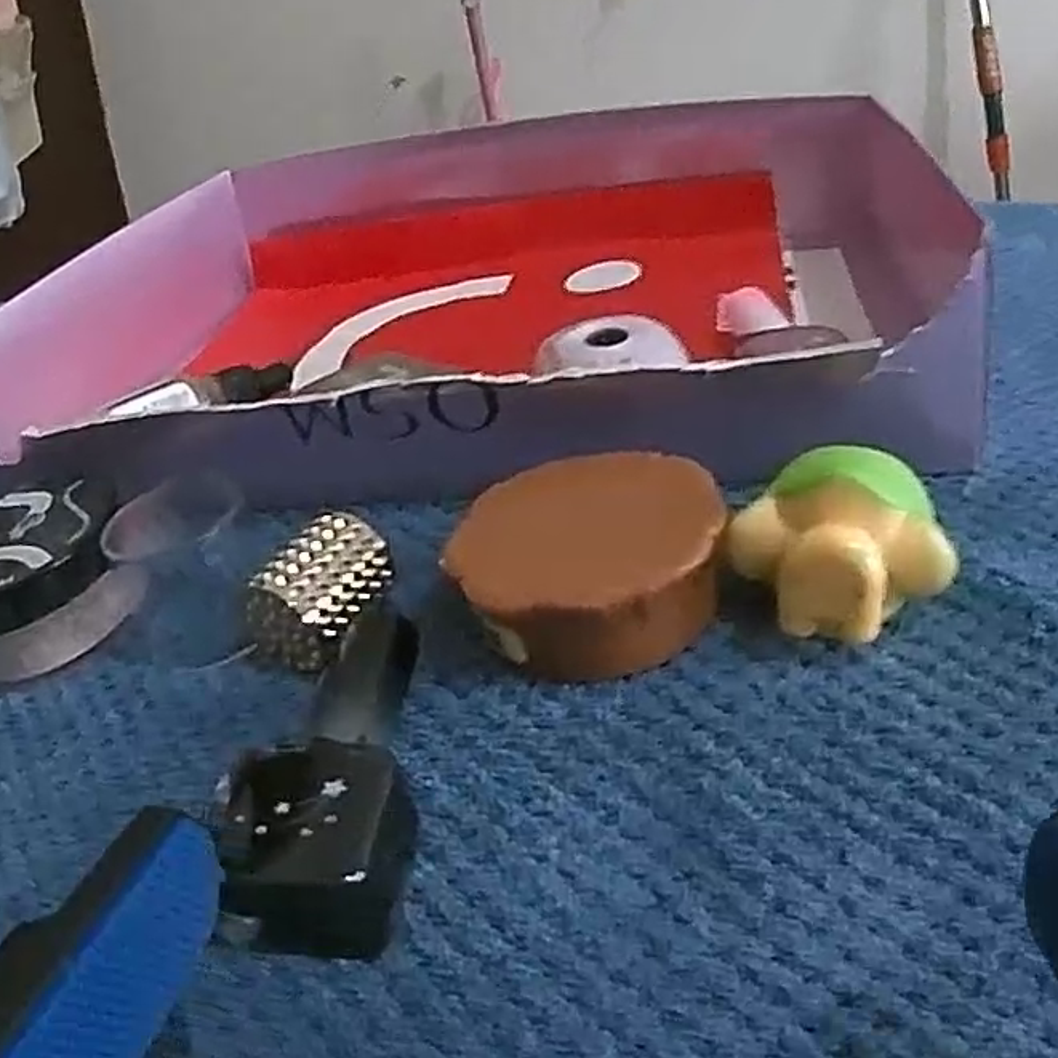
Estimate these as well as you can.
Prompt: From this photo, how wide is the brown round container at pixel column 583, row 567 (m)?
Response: 0.058m.

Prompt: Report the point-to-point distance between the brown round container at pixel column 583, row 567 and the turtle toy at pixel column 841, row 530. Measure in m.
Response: 0.052m.

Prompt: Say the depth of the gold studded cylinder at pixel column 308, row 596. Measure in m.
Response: 0.207m.

